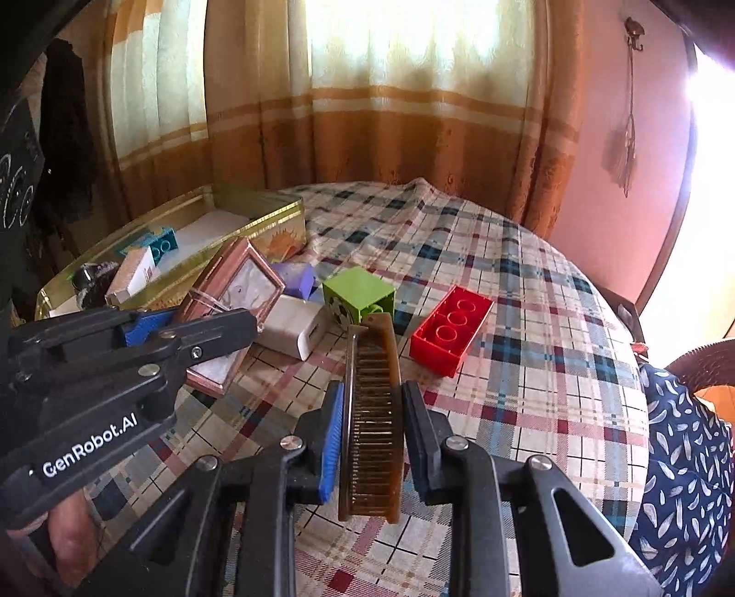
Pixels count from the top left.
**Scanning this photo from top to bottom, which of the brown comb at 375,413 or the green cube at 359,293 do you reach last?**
The brown comb.

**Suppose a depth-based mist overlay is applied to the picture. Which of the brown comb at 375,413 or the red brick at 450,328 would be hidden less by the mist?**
The brown comb.

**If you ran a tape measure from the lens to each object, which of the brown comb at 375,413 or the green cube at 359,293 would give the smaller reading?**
The brown comb.

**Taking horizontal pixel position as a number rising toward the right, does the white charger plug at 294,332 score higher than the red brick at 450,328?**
No.

